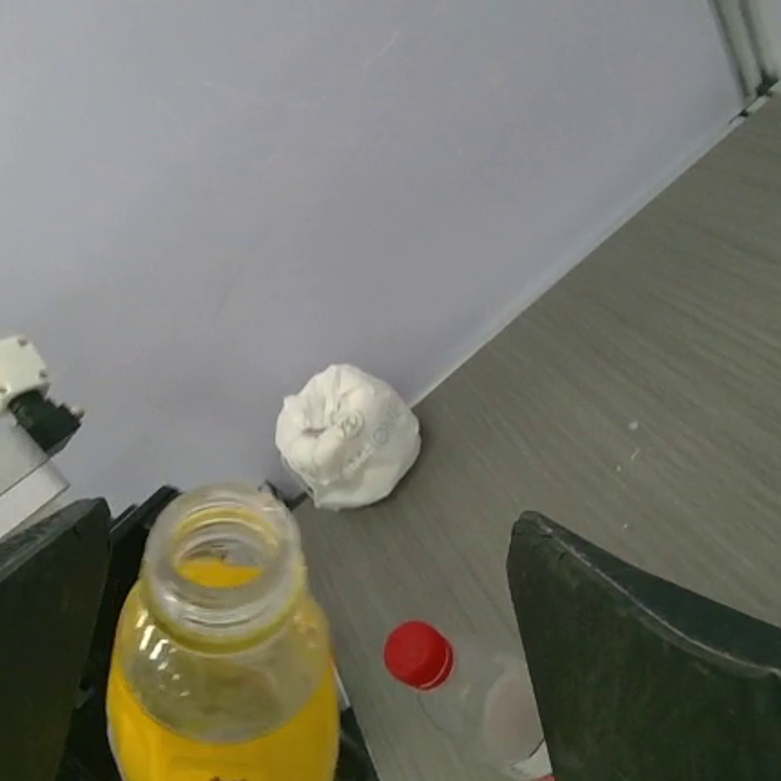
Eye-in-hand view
Q: Ignore everything else; how wide is the round red cap? Answer in m. Just the number.
A: 0.04
